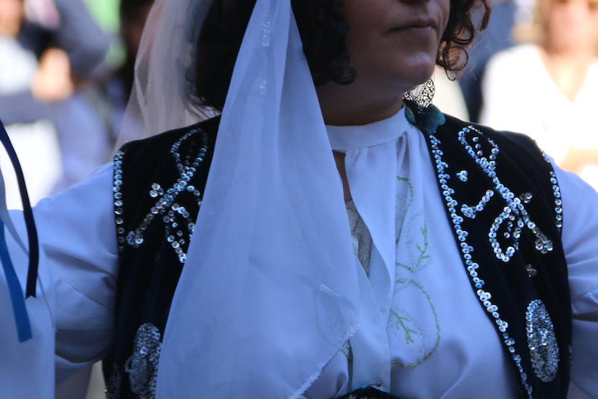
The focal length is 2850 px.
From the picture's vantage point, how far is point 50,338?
4.16 metres

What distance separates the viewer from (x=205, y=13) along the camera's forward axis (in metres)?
4.96

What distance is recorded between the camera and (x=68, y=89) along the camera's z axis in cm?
1064

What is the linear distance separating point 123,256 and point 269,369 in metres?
0.40

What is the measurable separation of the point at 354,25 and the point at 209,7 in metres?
0.51

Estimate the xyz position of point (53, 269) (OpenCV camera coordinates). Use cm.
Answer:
(-37, 11, 429)

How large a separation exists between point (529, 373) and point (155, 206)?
636mm

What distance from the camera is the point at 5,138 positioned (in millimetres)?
4157

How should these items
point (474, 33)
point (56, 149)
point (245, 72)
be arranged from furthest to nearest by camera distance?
point (56, 149) → point (474, 33) → point (245, 72)

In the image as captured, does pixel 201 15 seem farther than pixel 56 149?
No

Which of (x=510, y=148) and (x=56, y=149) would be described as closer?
(x=510, y=148)

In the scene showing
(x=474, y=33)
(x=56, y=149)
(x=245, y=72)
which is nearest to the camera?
(x=245, y=72)

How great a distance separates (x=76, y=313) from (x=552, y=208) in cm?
83

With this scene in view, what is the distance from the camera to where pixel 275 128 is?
171 inches

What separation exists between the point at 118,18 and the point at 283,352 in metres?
6.44

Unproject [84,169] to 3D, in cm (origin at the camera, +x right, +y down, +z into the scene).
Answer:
(-75, -11, 995)

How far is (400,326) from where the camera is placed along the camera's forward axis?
4.27 m

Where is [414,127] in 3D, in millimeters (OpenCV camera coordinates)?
(197, -122, 4852)

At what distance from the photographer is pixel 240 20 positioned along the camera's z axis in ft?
15.7

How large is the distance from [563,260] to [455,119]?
17.6 inches

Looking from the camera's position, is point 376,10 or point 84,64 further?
point 84,64

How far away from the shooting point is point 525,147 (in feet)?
16.0

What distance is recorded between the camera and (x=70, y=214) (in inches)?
174
